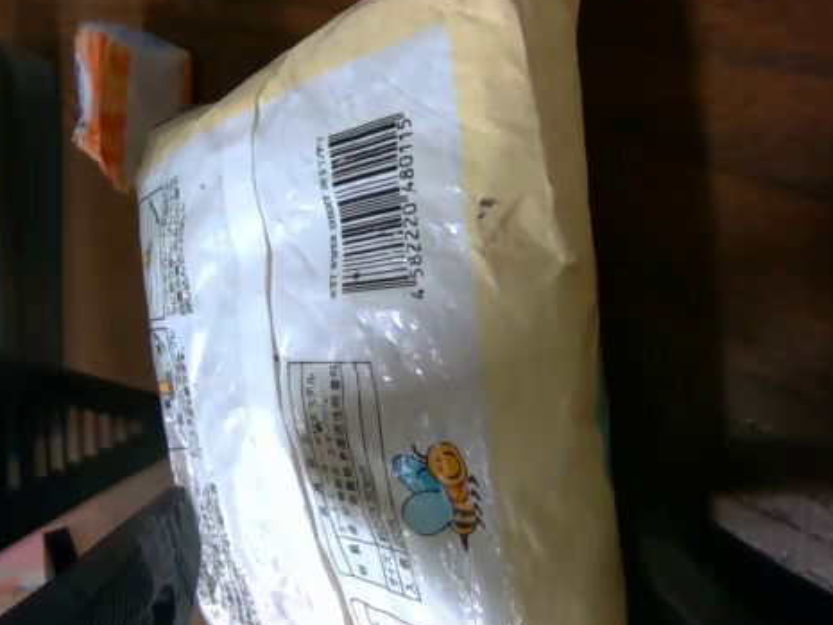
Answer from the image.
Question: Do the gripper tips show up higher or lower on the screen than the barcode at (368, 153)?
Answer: lower

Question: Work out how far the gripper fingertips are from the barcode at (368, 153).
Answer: approximately 5.8cm

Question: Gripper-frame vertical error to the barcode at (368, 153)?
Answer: up: 5.7cm

